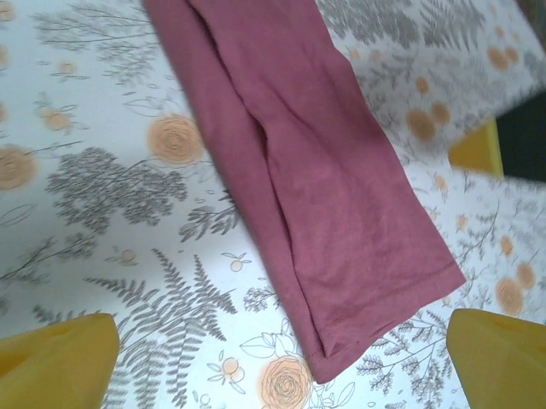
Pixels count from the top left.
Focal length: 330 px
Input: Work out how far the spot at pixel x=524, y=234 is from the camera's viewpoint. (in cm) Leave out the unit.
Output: 37.7
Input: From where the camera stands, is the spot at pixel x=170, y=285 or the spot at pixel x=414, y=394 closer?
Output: spot at pixel x=170, y=285
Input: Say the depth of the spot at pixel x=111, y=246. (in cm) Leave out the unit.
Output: 21.3
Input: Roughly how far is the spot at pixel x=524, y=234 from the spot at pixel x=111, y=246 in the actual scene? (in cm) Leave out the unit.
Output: 42.4
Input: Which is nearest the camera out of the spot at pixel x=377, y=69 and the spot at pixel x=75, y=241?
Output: spot at pixel x=75, y=241
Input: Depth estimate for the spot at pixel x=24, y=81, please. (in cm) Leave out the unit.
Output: 22.0
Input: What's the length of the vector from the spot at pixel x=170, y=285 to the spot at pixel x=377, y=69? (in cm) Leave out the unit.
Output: 30.3
